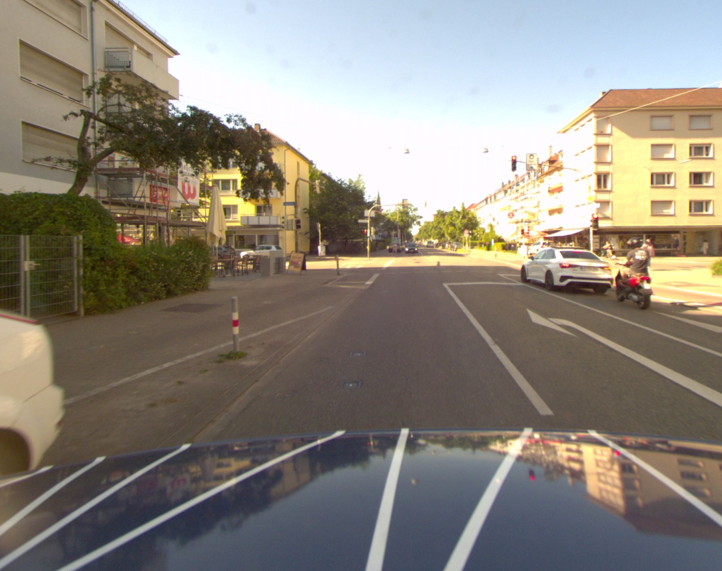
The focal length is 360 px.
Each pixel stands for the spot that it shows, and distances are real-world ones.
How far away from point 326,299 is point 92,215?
224 inches

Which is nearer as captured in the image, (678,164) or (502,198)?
(678,164)

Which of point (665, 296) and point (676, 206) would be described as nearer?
point (665, 296)

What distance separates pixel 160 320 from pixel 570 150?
42.9m

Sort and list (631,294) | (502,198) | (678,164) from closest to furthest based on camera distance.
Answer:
(631,294), (678,164), (502,198)

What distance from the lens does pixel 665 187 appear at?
102ft

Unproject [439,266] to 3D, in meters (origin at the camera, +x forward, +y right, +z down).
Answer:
(21.81, 4.90, -1.17)

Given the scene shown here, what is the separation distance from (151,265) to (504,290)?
32.1 feet

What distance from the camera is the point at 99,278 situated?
26.5ft

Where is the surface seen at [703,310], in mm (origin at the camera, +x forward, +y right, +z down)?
(7855, 8203, 636)

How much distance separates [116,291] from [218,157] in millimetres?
5029

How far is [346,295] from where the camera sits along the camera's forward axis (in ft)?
38.7

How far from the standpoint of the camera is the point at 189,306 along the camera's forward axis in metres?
9.81

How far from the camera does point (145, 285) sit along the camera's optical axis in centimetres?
936

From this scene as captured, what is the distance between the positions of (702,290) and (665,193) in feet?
97.3

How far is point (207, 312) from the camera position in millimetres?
8843

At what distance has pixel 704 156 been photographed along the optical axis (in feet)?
99.0

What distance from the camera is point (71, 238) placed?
796 cm

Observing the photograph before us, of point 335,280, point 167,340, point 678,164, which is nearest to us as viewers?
point 167,340

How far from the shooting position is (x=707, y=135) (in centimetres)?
2990

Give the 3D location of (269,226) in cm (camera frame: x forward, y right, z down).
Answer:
(3999, -947, -650)

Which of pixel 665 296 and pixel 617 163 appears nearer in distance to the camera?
pixel 665 296

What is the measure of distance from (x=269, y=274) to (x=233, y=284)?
7.23 feet
